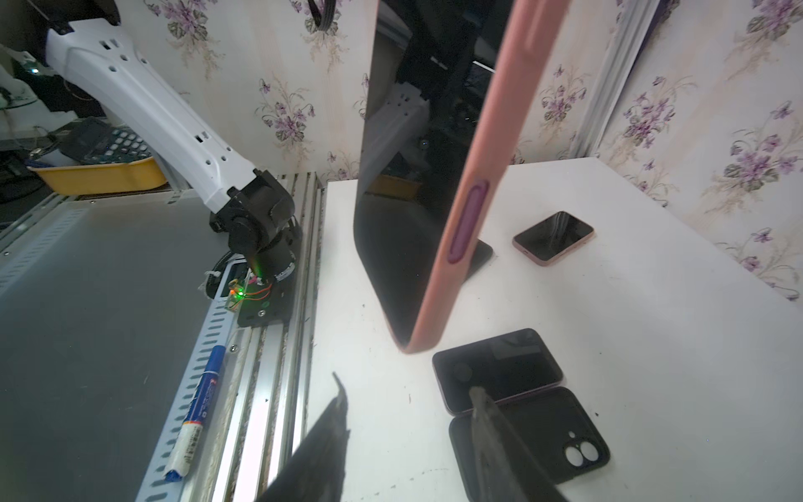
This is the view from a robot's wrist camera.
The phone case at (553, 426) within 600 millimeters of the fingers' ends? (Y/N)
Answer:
Y
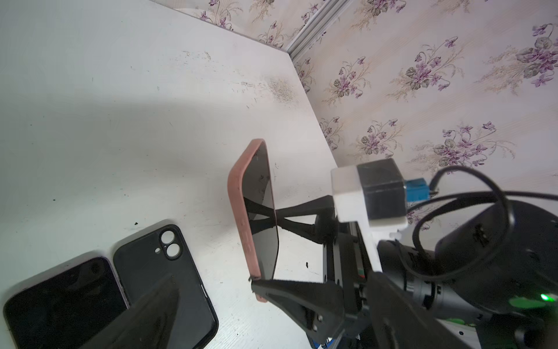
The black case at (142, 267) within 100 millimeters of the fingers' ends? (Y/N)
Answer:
N
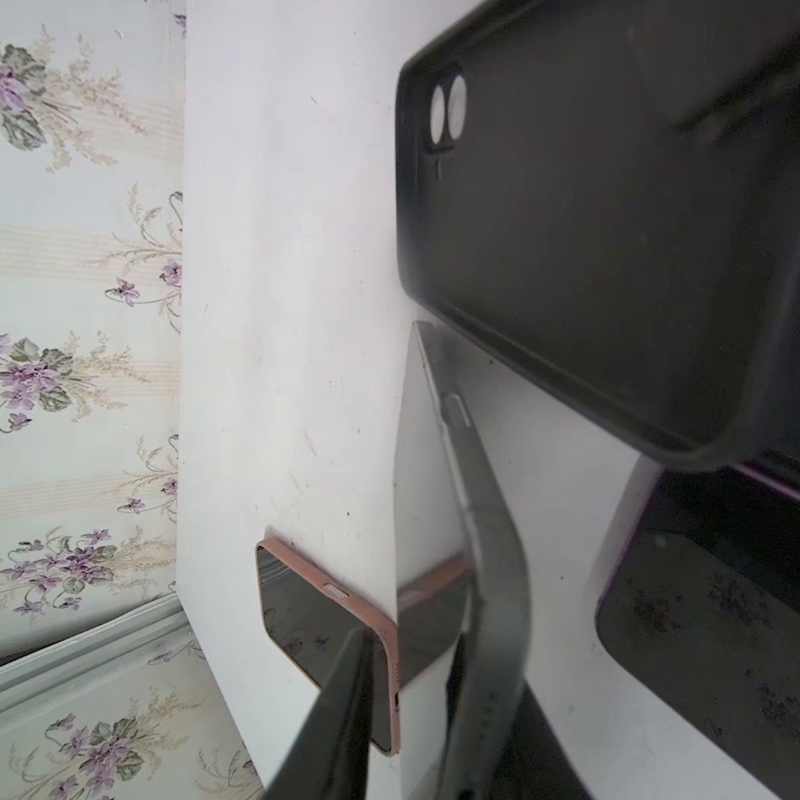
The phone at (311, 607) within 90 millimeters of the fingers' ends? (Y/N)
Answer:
N
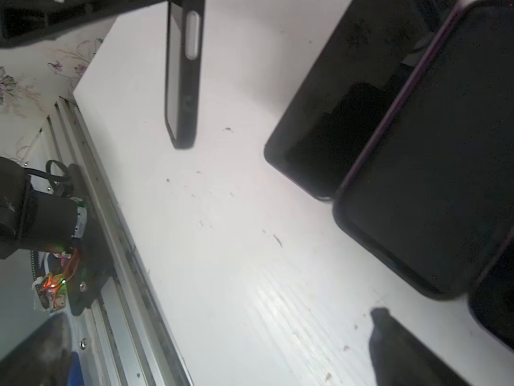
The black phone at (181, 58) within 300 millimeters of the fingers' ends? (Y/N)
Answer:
Y
